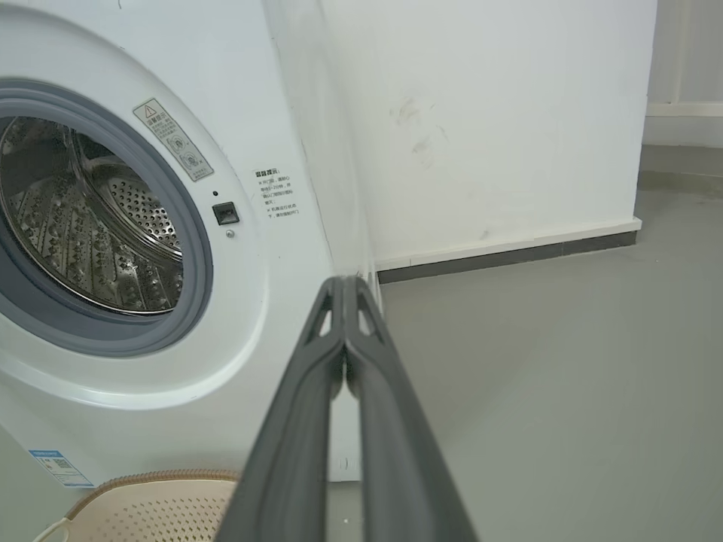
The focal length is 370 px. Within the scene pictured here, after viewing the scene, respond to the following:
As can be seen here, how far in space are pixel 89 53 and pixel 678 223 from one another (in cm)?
138.0

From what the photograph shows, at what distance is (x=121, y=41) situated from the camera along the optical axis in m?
0.280

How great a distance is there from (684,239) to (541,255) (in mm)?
369

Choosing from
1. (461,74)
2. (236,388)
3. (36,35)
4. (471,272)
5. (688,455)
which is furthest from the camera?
(471,272)

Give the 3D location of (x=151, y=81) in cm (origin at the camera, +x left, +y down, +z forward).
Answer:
(18.3, -16.6, 30.8)

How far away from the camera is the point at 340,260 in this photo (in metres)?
0.415

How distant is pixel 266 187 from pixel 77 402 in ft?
1.491

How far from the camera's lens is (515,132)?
91.4 centimetres

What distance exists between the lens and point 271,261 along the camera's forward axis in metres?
0.380

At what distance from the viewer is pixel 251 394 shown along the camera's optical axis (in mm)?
485

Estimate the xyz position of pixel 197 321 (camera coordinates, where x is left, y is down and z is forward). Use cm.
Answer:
(20.4, 6.2, 45.1)

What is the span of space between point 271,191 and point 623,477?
0.619 m

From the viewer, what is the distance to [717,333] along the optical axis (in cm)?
72.8

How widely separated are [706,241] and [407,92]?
0.873 metres

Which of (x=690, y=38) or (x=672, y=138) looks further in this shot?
(x=672, y=138)

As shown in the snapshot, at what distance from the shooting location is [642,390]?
654 mm

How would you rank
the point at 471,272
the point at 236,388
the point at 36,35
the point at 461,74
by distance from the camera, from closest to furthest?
1. the point at 36,35
2. the point at 236,388
3. the point at 461,74
4. the point at 471,272

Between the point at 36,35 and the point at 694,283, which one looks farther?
the point at 694,283

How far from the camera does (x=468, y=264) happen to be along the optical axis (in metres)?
1.087

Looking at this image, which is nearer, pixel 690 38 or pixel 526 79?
pixel 526 79

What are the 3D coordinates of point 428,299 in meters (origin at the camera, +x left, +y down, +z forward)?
(-0.178, 0.078, 1.018)

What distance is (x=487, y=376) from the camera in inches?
29.67

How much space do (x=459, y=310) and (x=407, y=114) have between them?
49.9 cm
